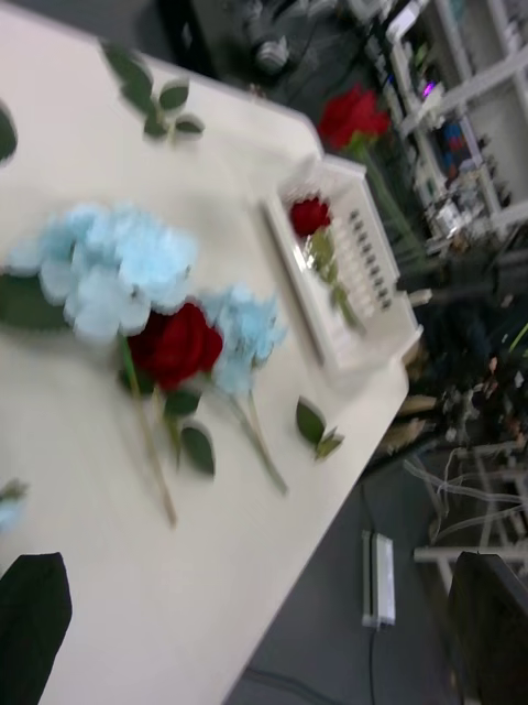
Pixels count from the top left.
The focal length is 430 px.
depth of the point at (248,698) (metres)	1.39
depth of the point at (191,14) (metres)	2.00
depth of the point at (402,143) (metres)	4.16
depth of the point at (317,559) (metres)	1.88
depth of the point at (103,479) (metres)	0.38
depth of the point at (325,207) (metres)	0.78
